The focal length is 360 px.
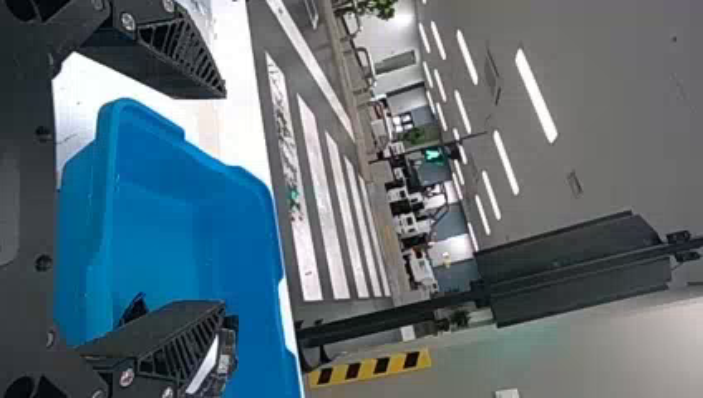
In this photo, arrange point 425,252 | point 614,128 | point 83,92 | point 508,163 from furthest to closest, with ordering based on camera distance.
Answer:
point 425,252, point 508,163, point 614,128, point 83,92

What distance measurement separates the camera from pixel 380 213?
752.6cm

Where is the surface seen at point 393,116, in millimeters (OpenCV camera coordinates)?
(849, -1868, 8360)

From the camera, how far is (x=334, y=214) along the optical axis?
13.425ft

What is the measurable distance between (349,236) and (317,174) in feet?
3.245

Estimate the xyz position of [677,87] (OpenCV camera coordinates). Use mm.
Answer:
(2025, -699, 2262)

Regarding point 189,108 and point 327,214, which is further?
point 327,214

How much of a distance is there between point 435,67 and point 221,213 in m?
7.908

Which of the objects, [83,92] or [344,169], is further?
[344,169]

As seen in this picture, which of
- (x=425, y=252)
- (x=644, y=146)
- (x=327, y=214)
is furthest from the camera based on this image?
(x=425, y=252)

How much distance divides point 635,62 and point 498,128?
3.836 metres

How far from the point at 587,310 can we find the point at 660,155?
4.345 feet

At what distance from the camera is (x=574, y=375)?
77.48 inches

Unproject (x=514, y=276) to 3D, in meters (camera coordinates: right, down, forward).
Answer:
(0.671, 0.336, 1.528)

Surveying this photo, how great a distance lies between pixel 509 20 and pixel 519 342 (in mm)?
4064

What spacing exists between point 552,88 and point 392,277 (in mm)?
4336

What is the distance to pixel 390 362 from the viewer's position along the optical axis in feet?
7.308

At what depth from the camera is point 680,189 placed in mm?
2474

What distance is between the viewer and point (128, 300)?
29.6cm

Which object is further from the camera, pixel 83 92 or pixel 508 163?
pixel 508 163

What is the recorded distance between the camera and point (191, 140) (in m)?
0.456

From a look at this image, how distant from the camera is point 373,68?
321.39 inches

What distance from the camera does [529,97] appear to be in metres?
4.663
